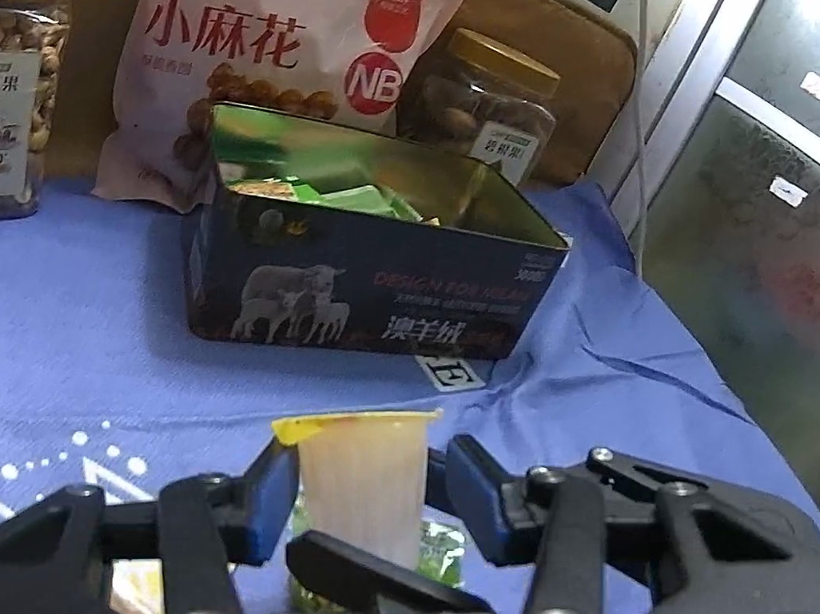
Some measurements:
How much jaw opening does the jar at (481, 100) require?
4.2 inches
Which of the two, the jar at (481, 100) or the pink snack bag, is further from the camera?
the jar
